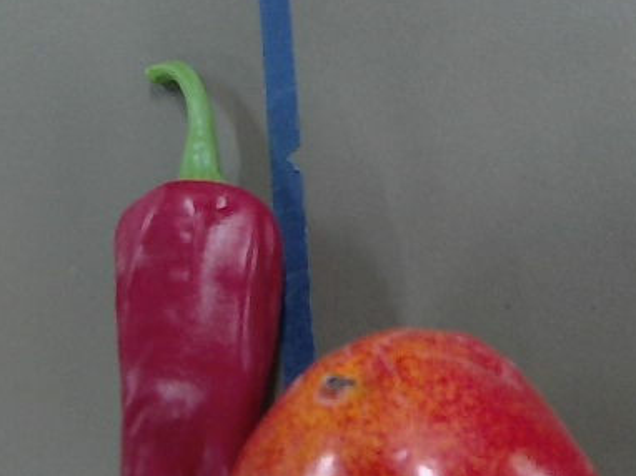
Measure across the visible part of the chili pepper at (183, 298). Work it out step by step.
True size: about 4.0 cm
Edge pixels: (117, 298), (280, 298)
Apparent size = 280 - 117 = 163 px
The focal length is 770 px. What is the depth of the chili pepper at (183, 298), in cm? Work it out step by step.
Distance = focal length * true size / apparent size = 770 * 4.0 / 163 = 18.9 cm
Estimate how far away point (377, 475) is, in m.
0.13
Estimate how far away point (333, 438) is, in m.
0.14
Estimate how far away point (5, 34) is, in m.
0.26
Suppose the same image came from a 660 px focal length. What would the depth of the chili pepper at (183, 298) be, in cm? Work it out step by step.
Distance = focal length * true size / apparent size = 660 * 4.0 / 163 = 16.2 cm
